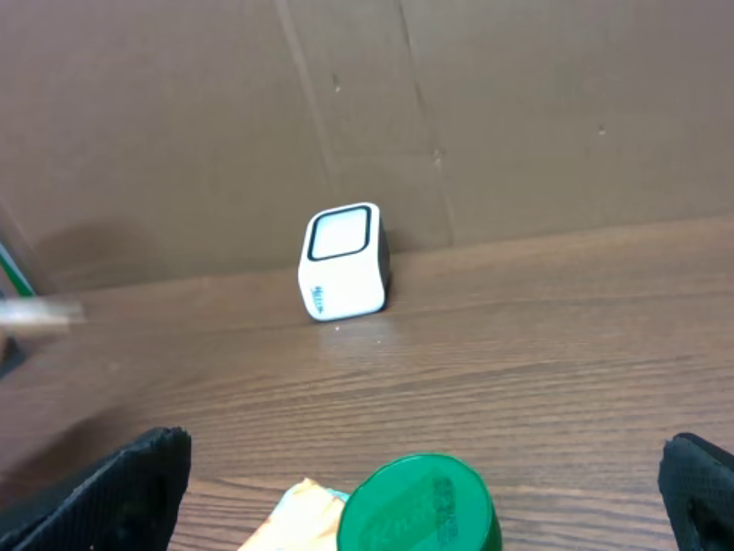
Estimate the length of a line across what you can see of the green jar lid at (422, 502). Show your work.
Actual size ≈ 6.2 cm
Opposite edges: (347, 502), (491, 502)
Size in the image = 491 - 347 = 144 px
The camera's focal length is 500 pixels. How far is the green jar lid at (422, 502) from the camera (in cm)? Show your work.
Distance = focal length · actual size / size in the image = 500 · 6.2 / 144 = 21.5 cm
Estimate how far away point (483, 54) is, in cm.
53.7
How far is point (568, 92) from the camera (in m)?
0.535
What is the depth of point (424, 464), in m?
0.223
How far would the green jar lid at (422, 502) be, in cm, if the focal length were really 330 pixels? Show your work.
Distance = focal length · actual size / size in the image = 330 · 6.2 / 144 = 14.2 cm
